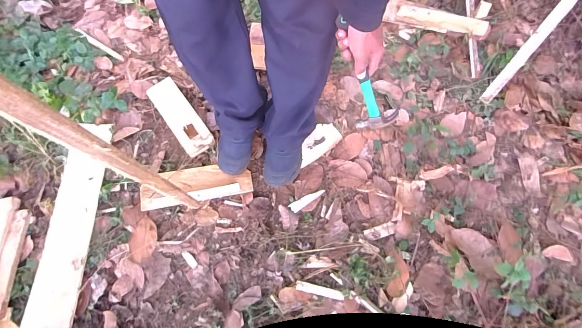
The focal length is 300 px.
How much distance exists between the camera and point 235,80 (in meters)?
0.733

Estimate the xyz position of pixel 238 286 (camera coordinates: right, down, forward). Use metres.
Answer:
(-0.136, 0.318, 0.794)

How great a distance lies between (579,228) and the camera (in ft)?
2.721

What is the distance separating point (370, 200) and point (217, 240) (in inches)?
17.59

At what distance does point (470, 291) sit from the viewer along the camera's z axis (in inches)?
29.33

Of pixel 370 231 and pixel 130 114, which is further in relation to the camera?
pixel 130 114

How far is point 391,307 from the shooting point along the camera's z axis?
2.474 ft

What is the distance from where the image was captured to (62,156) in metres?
0.914

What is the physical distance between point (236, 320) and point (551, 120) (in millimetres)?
1056

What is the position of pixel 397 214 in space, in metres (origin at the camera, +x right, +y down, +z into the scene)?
(0.289, 0.138, 0.830)

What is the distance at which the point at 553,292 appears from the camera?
0.765 meters

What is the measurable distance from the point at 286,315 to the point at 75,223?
631mm

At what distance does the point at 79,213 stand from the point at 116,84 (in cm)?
45.9

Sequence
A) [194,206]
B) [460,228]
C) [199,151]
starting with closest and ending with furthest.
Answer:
[194,206] → [460,228] → [199,151]

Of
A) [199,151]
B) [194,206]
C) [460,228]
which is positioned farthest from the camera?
[199,151]

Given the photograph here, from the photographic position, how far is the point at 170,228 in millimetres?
854

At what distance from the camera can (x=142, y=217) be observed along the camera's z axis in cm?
85.6

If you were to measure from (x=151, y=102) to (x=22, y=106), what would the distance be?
80.9 cm

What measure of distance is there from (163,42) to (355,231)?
94.2cm

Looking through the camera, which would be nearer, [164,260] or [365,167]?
[164,260]

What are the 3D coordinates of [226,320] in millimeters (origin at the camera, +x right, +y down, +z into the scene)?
(-159, 384, 750)

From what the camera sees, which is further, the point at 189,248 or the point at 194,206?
the point at 189,248

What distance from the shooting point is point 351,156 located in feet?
3.047
